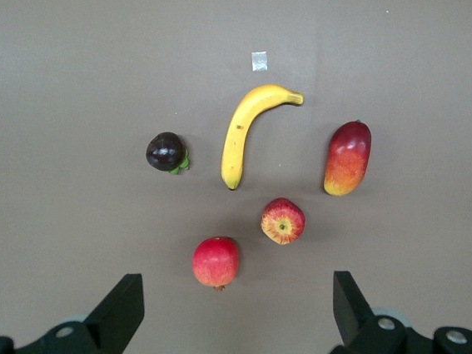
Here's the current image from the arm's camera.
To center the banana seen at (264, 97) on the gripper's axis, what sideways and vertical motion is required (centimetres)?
Right by 1.5 cm / up by 12.4 cm.

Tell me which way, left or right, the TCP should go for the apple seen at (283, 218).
Right.

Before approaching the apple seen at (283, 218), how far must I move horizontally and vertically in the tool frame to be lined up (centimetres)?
Right by 4.5 cm / down by 6.1 cm.

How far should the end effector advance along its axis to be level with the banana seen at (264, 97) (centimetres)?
34.5 cm.

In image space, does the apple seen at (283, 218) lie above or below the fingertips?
Above.

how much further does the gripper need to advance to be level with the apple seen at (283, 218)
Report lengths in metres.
0.329 m.

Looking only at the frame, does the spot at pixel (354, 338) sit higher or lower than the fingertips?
Lower.

